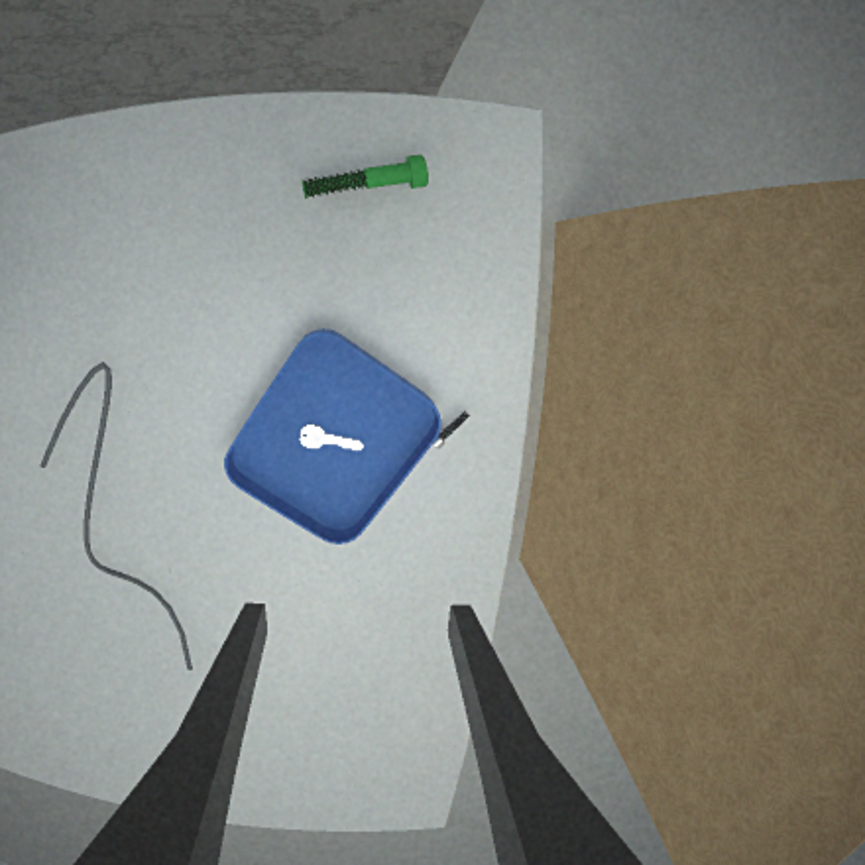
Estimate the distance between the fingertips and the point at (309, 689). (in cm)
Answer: 41.0 centimetres.
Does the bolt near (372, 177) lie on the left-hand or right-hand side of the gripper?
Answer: Right.
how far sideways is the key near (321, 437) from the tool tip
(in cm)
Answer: 3.0 centimetres left.
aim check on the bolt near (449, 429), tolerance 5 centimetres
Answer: No.
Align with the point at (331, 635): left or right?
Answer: Left.
